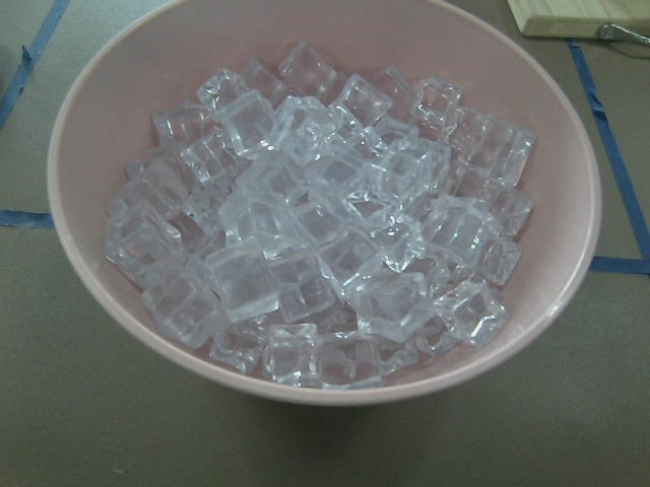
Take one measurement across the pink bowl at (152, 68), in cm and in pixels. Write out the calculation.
Physical size ≈ 19.7 cm
Edge pixels: (51, 202), (600, 202)
Size in pixels = 600 - 51 = 549 px
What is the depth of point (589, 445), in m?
0.223
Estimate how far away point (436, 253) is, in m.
0.203
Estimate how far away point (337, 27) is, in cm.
24.2
